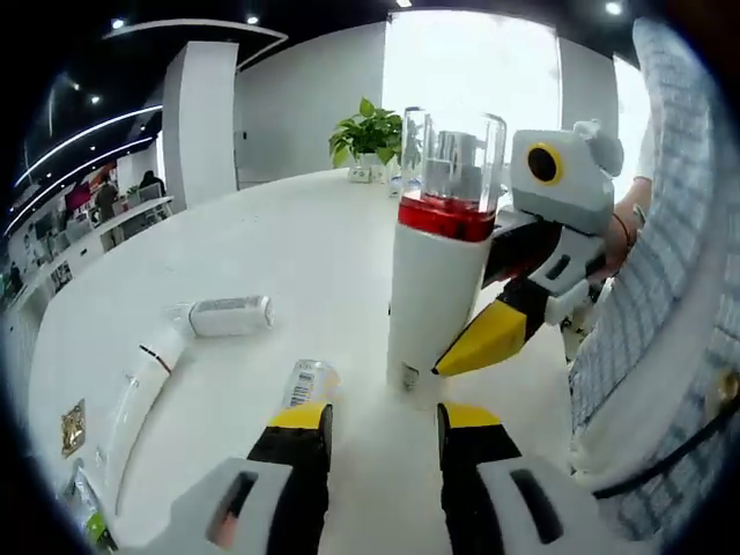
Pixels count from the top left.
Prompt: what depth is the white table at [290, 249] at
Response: approx. 35.5 centimeters

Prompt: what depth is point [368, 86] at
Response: approx. 177.7 centimeters

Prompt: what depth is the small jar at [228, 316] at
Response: approx. 18.6 centimeters

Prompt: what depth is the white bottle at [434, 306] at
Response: approx. 10.0 centimeters

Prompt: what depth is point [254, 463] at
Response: approx. 5.5 centimeters

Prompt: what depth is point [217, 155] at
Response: approx. 190.3 centimeters

